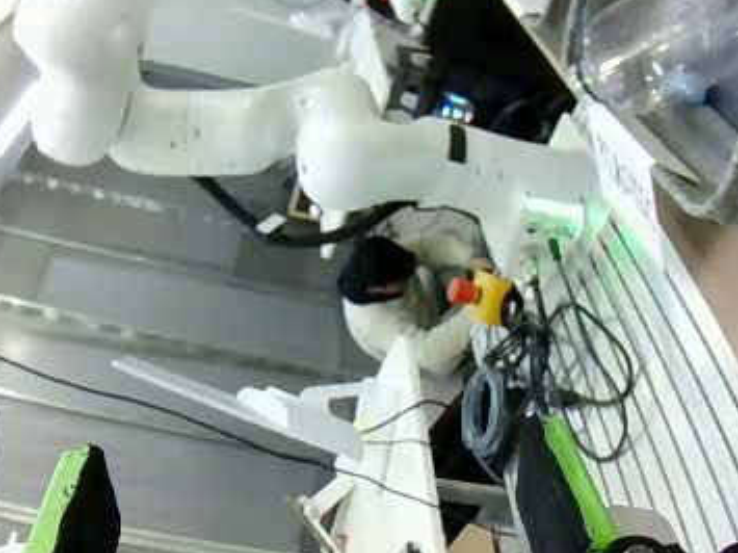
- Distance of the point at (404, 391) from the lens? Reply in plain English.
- Maybe 1246 millimeters.
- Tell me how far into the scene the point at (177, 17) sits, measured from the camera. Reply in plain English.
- The camera is 5920 millimeters from the point at (177, 17).
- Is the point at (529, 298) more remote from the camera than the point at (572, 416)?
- Yes.
